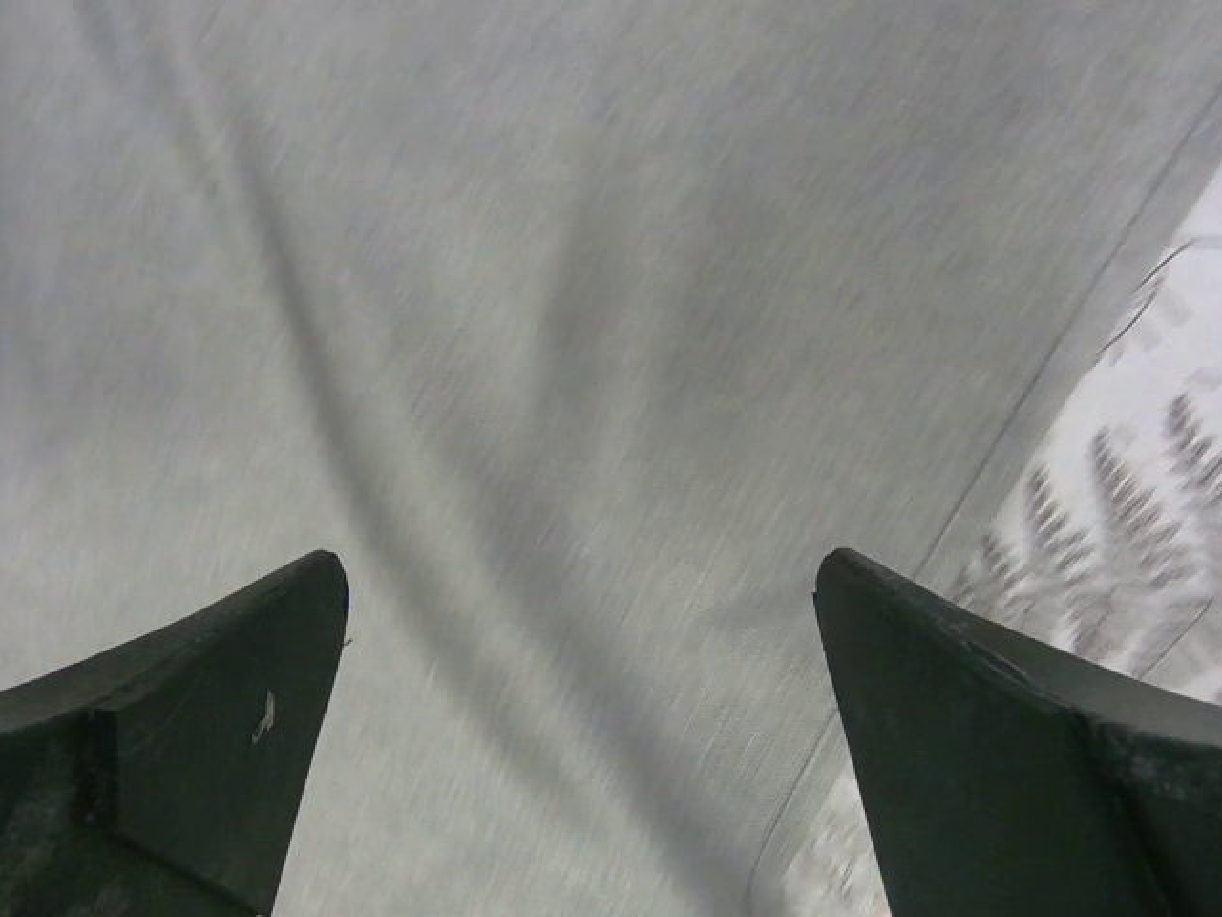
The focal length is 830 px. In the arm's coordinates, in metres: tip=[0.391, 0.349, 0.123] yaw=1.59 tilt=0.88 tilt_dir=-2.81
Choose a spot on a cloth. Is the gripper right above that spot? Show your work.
Cloth: pixel (545, 300)
Where the gripper would land: (712, 507)
Offset right in the image ~ -0.054 m
Offset up in the image ~ 0.066 m
Image right, in the arm's axes = (cos(yaw), sin(yaw)) = (cos(1.59), sin(1.59)) = (-0.019, 1.000)
Image up, in the arm's axes = (-sin(yaw), cos(yaw)) = (-1.000, -0.019)
Move = offset right * image right + offset up * image up = -0.054 * (-0.019, 1.000) + 0.066 * (-1.000, -0.019) = (-0.065, -0.055) m
New position = tip + move = (0.391, 0.349) + (-0.065, -0.055) = (0.326, 0.294) m
Distance to move = sqrt((-0.065)**2 + (-0.055)**2) = 0.085 m
Lined up (within 0.02 m)? 0.085 >= 0.02, so no
